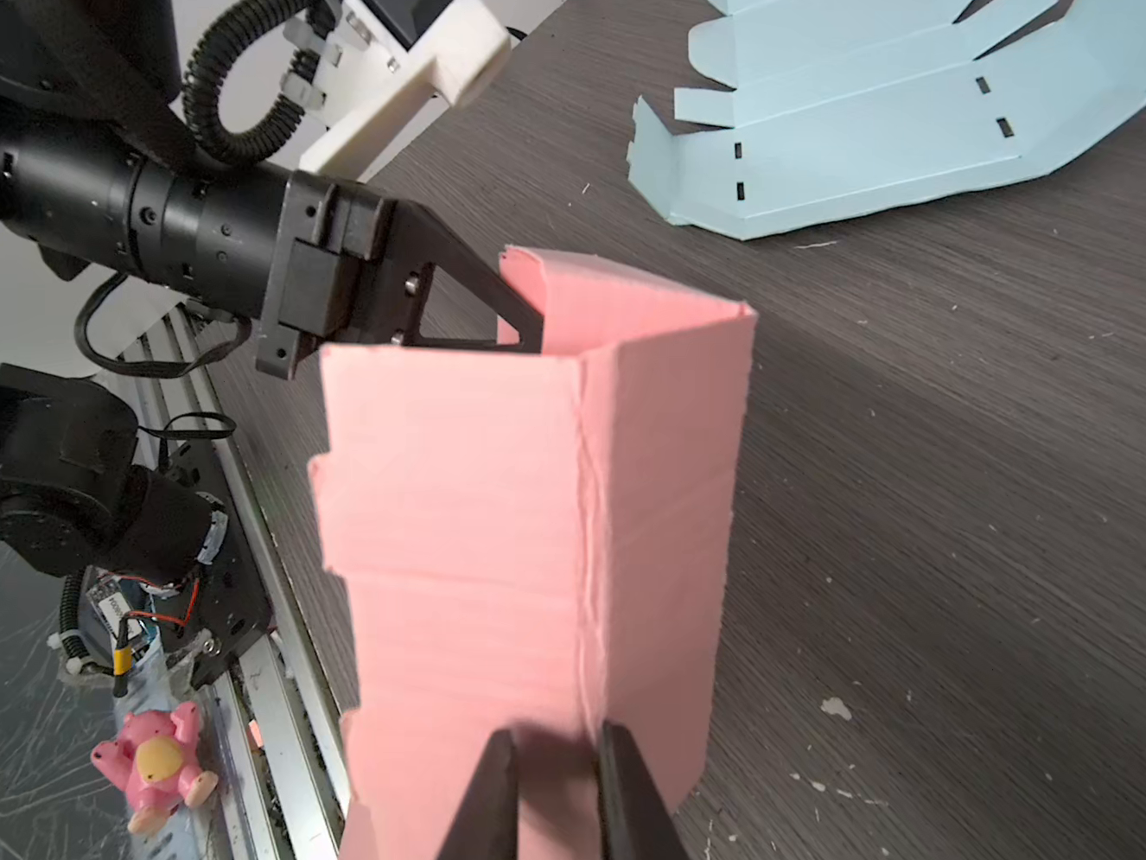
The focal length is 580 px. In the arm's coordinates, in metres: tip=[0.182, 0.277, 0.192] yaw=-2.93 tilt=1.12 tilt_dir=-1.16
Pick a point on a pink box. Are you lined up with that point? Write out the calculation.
Pink box: at (488, 528)
Where the gripper would land if lowered straight down: (571, 755)
Error right in the image ≈ -0.004 m
Error up in the image ≈ 0.026 m
Image right, in the arm's axes = (cos(yaw), sin(yaw)) = (cos(-2.93), sin(-2.93)) = (-0.978, -0.210)
Image up, in the arm's axes = (-sin(yaw), cos(yaw)) = (0.210, -0.978)
Move = error right · image right + error up · image up = -0.004 · (-0.978, -0.210) + 0.026 · (0.210, -0.978) = (0.009, -0.025) m
New position = tip + move = (0.182, 0.277) + (0.009, -0.025) = (0.191, 0.252) m
Distance to move = √(0.009² + (-0.025)²) = 0.027 m
Lined up (within 0.02 m)? 0.027 ≥ 0.02, so no
